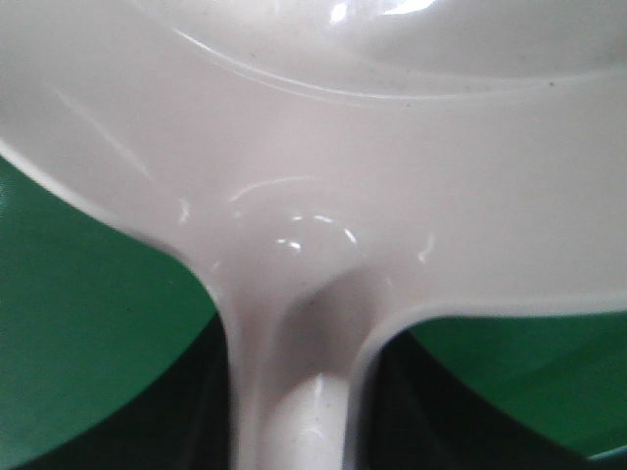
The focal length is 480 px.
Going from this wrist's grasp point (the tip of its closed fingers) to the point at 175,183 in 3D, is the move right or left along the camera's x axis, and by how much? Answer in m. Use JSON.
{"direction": "left", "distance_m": 0.029}

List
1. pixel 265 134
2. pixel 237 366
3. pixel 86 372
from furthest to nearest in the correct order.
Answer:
pixel 86 372
pixel 265 134
pixel 237 366

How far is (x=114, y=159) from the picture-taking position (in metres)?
0.113

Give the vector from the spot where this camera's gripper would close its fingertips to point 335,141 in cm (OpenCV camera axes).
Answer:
(1.0, -5.0, 1.0)

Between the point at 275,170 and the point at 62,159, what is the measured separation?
0.167ft

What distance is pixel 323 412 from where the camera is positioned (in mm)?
101

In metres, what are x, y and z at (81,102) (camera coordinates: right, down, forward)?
(-0.051, -0.026, 0.114)

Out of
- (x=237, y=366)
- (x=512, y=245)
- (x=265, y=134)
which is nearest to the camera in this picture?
(x=237, y=366)

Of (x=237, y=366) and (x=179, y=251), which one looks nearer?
(x=237, y=366)

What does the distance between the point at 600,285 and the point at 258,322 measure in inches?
3.52

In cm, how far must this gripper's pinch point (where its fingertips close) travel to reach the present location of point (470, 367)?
7.1

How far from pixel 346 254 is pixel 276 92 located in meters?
0.056

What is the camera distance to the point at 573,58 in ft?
0.366

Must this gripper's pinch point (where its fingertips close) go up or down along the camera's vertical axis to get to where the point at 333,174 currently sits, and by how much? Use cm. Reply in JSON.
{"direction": "up", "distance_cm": 4.0}

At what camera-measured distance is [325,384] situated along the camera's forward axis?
10.1 cm

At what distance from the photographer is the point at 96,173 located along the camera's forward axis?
0.114 meters

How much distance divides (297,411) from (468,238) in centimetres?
5.3

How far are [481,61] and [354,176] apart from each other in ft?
0.132

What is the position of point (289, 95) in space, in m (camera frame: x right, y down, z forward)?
(-0.003, -0.034, 0.139)

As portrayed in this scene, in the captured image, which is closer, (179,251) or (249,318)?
(249,318)

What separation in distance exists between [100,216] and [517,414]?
14.5 centimetres

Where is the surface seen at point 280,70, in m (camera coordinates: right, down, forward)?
(-0.005, -0.041, 0.139)

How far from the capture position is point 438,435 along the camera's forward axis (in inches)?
2.58

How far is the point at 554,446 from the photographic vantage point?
0.062 metres

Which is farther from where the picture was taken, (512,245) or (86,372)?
(86,372)

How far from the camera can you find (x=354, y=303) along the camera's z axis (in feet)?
0.344

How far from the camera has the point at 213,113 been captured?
125 mm
